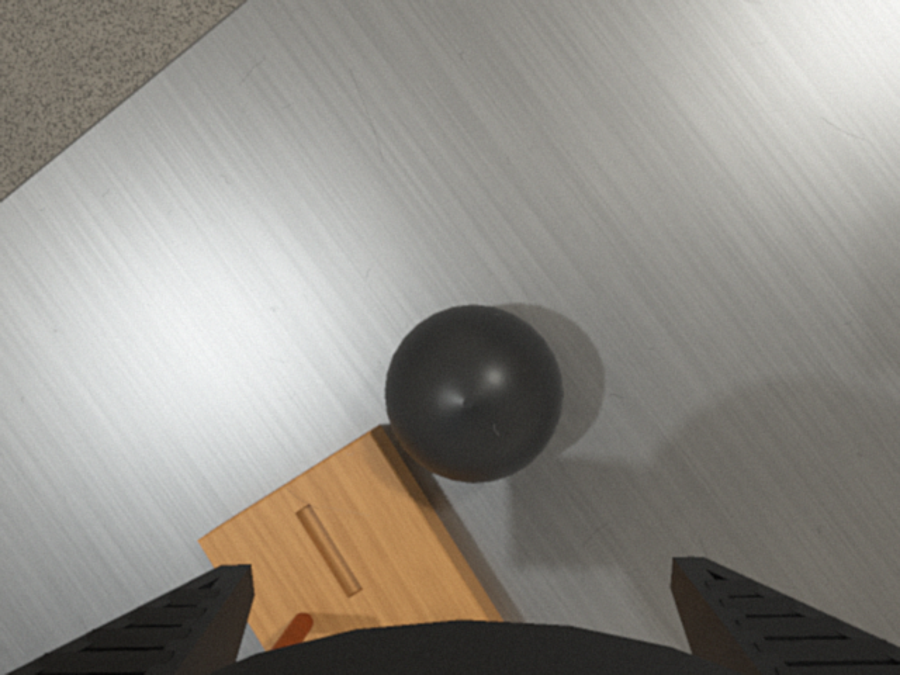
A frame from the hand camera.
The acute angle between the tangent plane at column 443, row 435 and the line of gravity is 66°.
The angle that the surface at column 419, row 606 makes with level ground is 0°.
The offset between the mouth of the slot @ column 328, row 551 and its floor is 0.3 cm.
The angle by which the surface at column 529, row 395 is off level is 37°.
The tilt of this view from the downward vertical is 5°.
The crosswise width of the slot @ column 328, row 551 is 0.5 cm.
